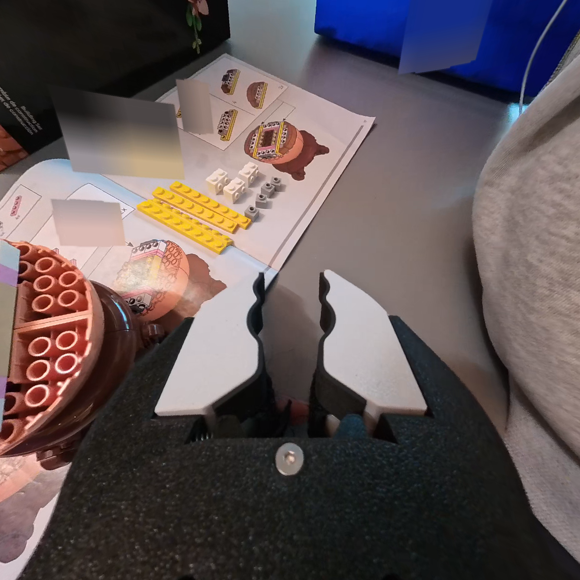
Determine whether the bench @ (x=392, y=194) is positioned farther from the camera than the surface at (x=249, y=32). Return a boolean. False
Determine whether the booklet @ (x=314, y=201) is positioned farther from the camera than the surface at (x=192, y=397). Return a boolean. True
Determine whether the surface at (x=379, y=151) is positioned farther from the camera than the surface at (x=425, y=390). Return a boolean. True
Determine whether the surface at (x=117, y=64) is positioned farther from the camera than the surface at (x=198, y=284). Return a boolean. True
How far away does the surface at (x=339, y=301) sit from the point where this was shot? 10.1 centimetres
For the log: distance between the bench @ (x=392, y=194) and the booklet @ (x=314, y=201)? 7.1 centimetres
